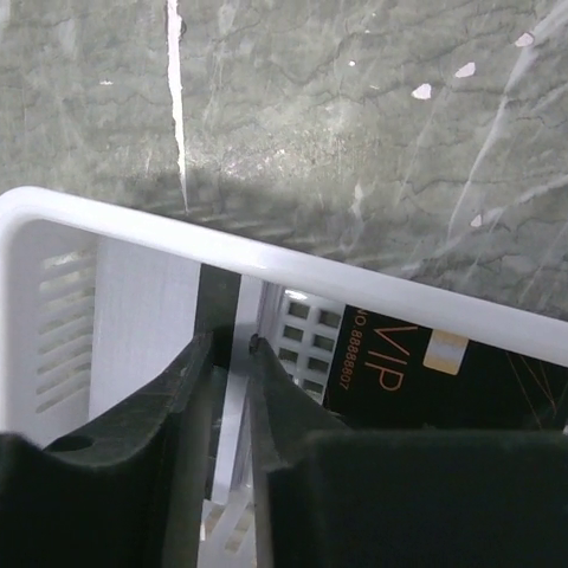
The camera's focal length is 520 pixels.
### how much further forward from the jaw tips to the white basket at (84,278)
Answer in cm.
I'd say 2.7 cm.

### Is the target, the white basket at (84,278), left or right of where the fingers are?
left

